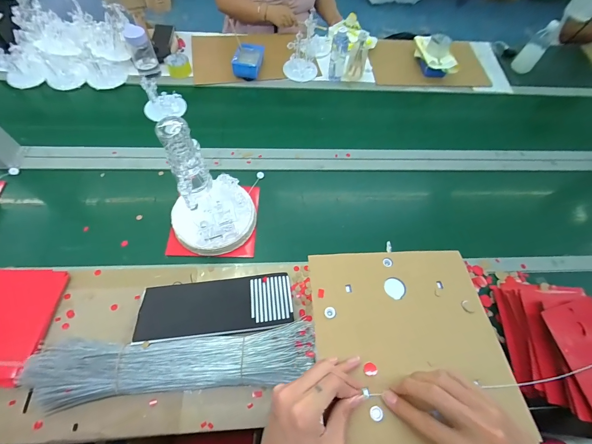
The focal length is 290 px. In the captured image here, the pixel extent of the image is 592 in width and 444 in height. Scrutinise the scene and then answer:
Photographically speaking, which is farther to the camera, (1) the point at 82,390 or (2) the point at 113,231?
(2) the point at 113,231

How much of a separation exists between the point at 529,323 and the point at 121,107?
1411mm

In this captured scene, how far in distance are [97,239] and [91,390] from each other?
1.171 feet

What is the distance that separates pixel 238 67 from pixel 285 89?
0.583 ft

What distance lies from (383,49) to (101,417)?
63.20 inches

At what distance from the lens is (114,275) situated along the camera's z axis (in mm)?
694

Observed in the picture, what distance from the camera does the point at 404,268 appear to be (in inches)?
15.19

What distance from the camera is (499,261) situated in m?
0.74

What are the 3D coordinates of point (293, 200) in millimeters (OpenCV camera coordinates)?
(-6, -62, 822)

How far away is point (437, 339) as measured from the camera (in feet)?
1.12

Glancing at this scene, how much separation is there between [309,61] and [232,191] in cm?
69.8

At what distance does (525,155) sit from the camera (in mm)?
917

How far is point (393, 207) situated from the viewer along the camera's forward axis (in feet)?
2.71

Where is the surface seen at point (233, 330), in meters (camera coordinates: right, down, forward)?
(-0.135, 0.234, 0.619)

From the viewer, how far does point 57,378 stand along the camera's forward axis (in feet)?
1.84

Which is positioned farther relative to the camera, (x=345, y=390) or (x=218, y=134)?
(x=218, y=134)

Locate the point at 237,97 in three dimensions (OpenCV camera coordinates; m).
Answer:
(-0.223, -0.479, 1.091)

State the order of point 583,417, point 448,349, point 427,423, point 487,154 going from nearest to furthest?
point 427,423 → point 448,349 → point 583,417 → point 487,154

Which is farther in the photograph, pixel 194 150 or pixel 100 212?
pixel 100 212

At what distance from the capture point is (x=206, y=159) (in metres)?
0.87

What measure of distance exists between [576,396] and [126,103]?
149.5cm

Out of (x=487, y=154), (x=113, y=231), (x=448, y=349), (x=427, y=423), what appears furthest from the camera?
(x=487, y=154)

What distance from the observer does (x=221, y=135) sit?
115.9 centimetres
